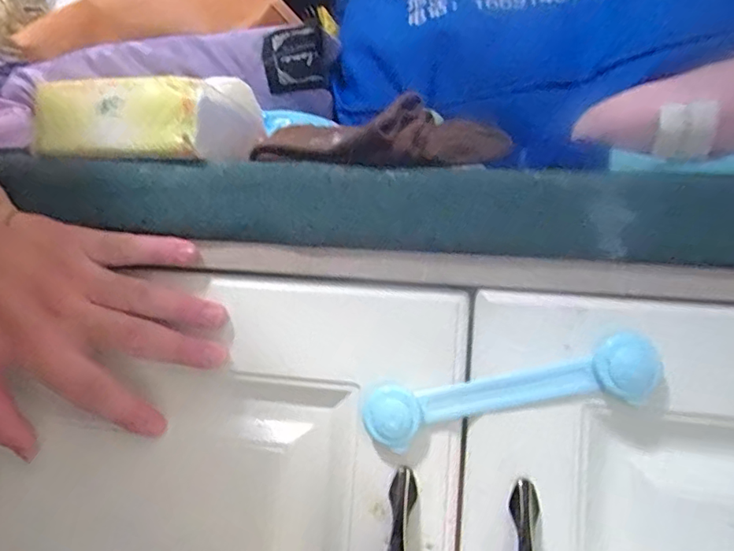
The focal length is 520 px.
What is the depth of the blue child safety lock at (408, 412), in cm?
28.8
